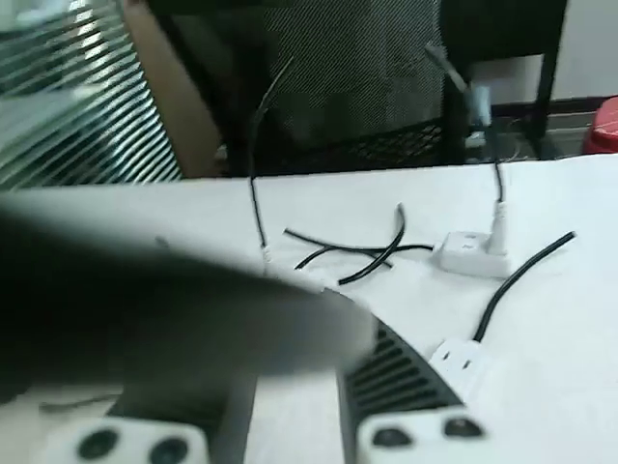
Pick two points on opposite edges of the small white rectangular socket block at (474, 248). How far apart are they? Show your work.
Real span ≈ 3.3 cm
Edge pixels: (472, 276), (476, 232)
Span in pixels = √((476 - 472)² + (276 - 232)²) = 44 px
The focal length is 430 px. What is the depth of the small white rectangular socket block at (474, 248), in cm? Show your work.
Distance = focal length · real span / span in pixels = 430 · 3.3 / 44 = 32.2 cm
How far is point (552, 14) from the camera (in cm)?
138.6
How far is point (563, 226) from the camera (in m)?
0.346
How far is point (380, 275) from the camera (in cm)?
34.5
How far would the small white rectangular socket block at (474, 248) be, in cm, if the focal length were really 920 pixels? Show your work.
Distance = focal length · real span / span in pixels = 920 · 3.3 / 44 = 69.0 cm
